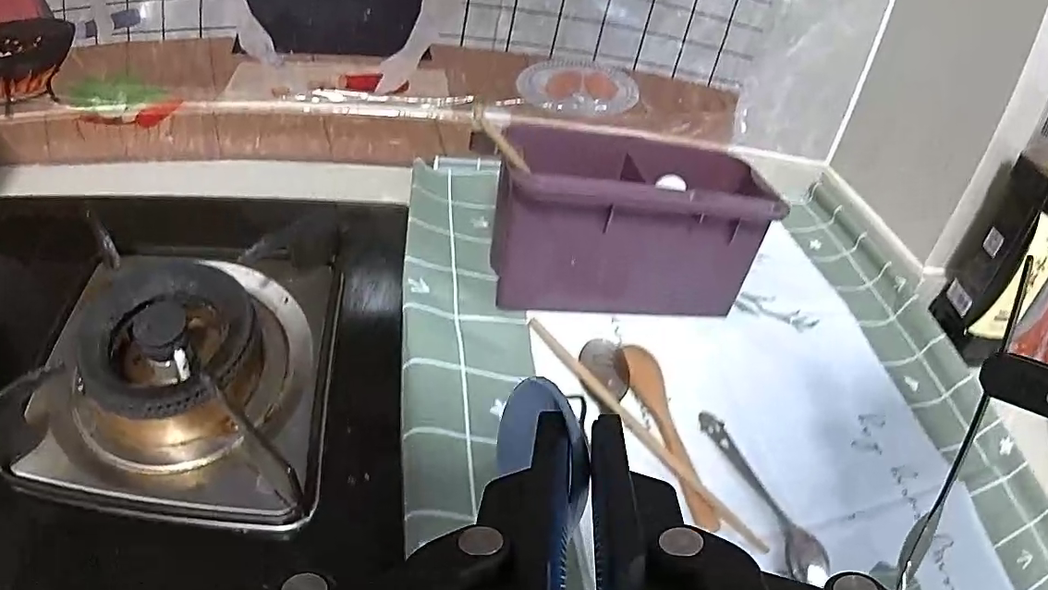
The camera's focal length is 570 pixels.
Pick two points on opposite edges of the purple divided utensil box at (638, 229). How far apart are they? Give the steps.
Actual span: about 13.2 cm
Opposite edges: (630, 313), (648, 137)
Span in pixels = sqrt((648 - 630)^2 + (313 - 137)^2) = 177 px
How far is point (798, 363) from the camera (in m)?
0.413
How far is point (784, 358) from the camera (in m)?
0.413
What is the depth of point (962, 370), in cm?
40.9
